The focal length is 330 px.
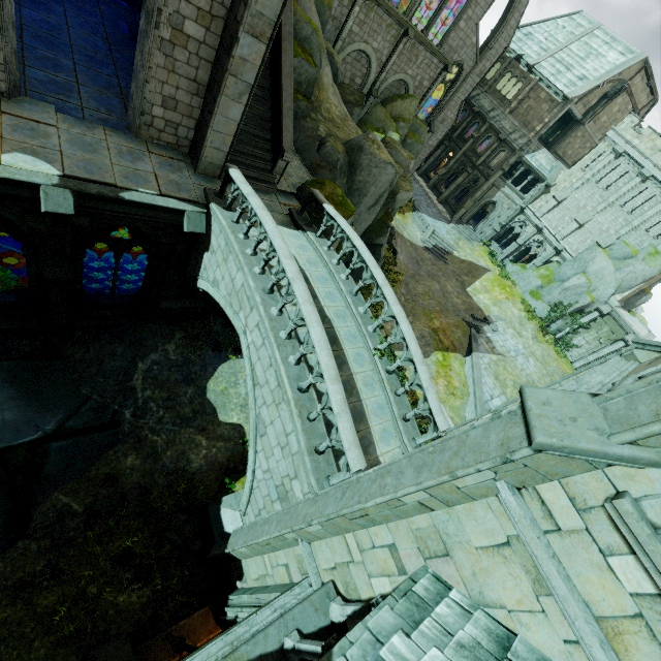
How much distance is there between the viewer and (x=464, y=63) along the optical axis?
29.6 metres

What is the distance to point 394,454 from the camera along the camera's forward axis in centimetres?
873

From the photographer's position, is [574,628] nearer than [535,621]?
Yes

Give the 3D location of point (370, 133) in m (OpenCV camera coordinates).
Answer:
(1.87, -9.23, 15.51)

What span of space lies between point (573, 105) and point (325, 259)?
125 ft

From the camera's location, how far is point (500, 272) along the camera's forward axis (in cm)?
3734

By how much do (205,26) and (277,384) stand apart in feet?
31.0

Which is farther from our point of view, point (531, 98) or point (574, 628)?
point (531, 98)

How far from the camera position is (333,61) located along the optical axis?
2108 cm

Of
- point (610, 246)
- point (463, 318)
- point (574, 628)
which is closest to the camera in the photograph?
point (574, 628)

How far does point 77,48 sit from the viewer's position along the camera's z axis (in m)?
11.1

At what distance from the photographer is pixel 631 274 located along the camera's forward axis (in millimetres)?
30562

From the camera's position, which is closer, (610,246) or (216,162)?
(216,162)

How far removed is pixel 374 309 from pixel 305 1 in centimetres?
1622

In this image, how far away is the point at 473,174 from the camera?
3822cm

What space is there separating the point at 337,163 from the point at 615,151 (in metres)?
32.8

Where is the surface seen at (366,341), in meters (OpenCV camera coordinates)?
(1.05, 0.32, 9.70)

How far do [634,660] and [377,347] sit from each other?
711 cm

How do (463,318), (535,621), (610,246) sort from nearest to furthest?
(535,621)
(463,318)
(610,246)

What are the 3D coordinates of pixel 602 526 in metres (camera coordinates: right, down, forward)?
(2.57, 1.85, 3.12)

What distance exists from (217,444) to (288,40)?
14.8 meters

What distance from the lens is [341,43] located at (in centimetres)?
2383

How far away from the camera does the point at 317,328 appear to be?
23.0ft
